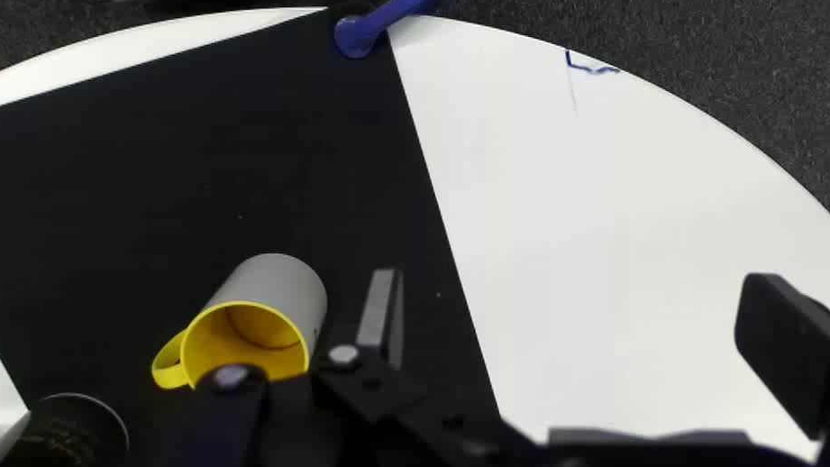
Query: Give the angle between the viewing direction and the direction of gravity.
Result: about 17 degrees
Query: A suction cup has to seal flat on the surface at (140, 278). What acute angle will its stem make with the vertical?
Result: about 1 degree
